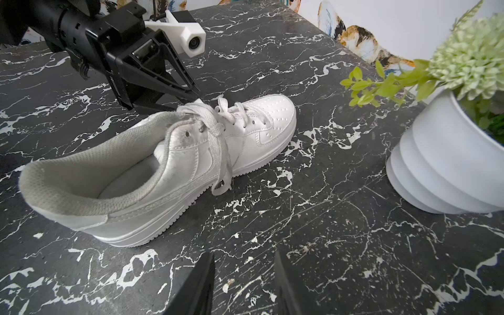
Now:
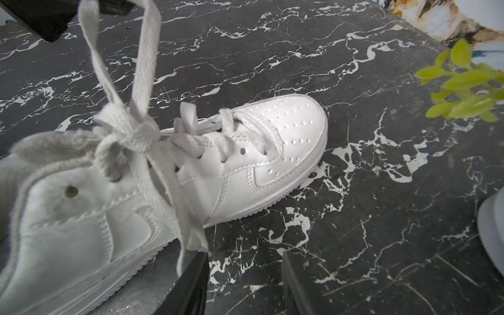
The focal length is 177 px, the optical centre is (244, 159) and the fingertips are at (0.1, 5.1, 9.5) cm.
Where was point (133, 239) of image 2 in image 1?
[204, 166]
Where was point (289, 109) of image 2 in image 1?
[273, 102]
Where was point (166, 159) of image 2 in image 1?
[218, 126]
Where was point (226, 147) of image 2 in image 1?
[246, 119]
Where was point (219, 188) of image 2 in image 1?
[241, 143]
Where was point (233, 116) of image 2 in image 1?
[243, 106]
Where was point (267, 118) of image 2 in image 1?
[262, 107]
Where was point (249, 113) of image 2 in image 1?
[251, 105]
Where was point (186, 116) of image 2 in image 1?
[222, 105]
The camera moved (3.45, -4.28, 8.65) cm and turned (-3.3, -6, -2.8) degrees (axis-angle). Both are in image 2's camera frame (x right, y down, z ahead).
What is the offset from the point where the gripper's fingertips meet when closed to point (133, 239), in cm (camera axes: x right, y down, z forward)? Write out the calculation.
In image 1: (204, 166)
Lens distortion: small
With the camera's turn undone = (204, 166) rotated by (3.3, 6, 2.8) degrees = (223, 154)
Parallax in x = 223 − 133 = 90 px
Pixels from centre = 223 − 244 = -21 px
Depth = (focal length × move right − pixels from centre × move ahead) ÷ parallax = (177 × 3.45 − (-21) × 8.65) ÷ 90 = (610.65 − (-181.65)) ÷ 90 = 792.3 ÷ 90 = 8.8 cm
Right of the camera ≈ -5.6 cm
Down from the camera ≈ 3.7 cm
From the fingertips = (right, down, depth) − fingertips = (-5.6, 3.7, 8.8) − (0.1, 5.1, 9.5) = (-5.7, -1.4, -0.7) cm
Between the fingers? no
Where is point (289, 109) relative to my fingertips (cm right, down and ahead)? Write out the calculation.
In image 1: (273, 102)
Lens distortion: small, but non-square pixels can throw off triangulation
Depth ≈ 14.5 cm
Right of the camera ≈ 3.7 cm
Down from the camera ≈ -3.9 cm
From the fingertips = (right, down, depth) − fingertips = (3.7, -3.9, 14.5) − (0.1, 5.1, 9.5) = (3.6, -9.0, 5.0) cm
Between the fingers? no
